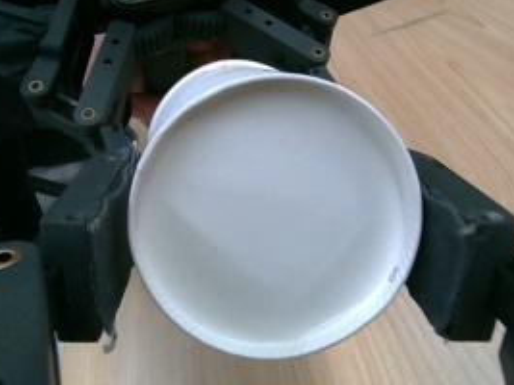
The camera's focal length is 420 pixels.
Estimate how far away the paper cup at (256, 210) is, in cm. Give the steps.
Actual span ≈ 5.4 cm
Endpoints: (137, 173), (412, 258)
Span in the image = √((412 − 137)² + (258 − 173)²) = 288 px
Depth = focal length × actual span ÷ span in the image = 420 × 5.4 ÷ 288 = 7.9 cm
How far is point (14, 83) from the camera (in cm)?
26.9
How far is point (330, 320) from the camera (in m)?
0.081
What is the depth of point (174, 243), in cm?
8.0
